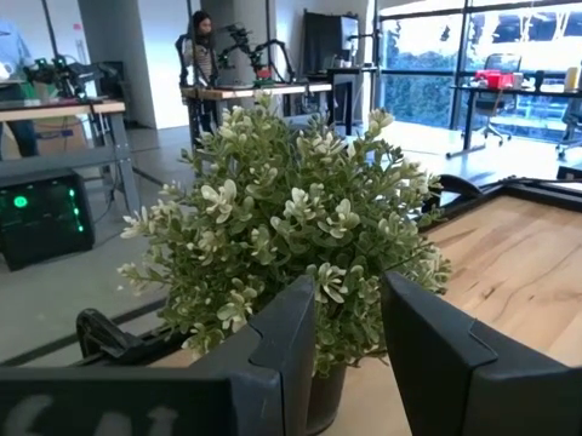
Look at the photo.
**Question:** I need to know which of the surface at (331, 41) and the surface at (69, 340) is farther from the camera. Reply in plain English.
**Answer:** The surface at (331, 41) is deeper.

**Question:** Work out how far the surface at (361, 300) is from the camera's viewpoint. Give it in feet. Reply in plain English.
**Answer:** The camera is 0.6 ft from the surface at (361, 300).

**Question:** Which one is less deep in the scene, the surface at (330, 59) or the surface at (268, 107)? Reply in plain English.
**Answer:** The closer one is the surface at (268, 107).

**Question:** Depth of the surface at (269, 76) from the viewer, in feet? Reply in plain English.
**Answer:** Estimated at 11.7 ft.

